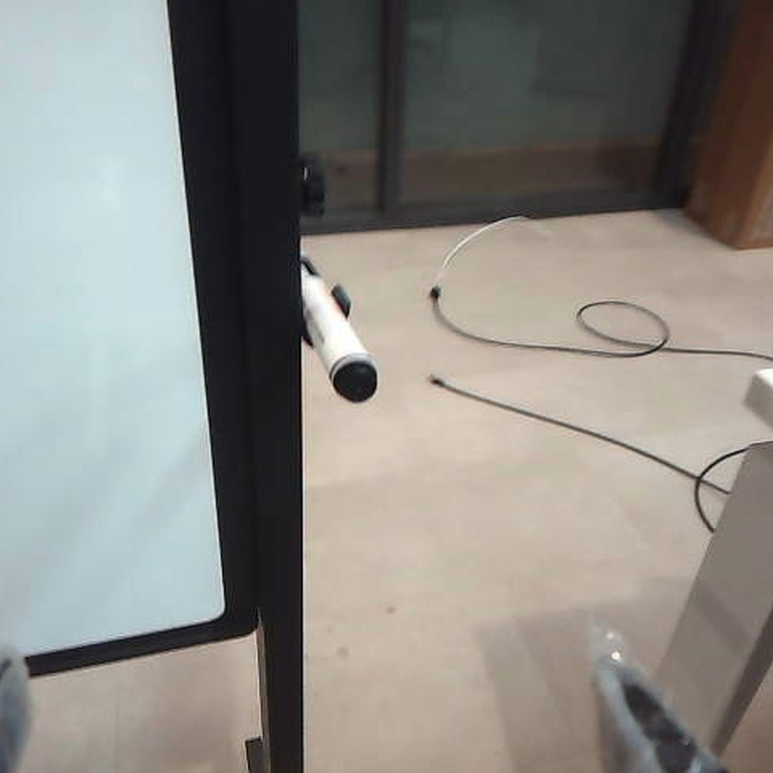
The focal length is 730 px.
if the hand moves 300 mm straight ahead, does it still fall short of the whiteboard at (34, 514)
Nope.
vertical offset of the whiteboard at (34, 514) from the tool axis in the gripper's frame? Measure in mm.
Down: 121 mm.
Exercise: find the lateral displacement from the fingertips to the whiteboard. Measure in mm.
Left: 134 mm.
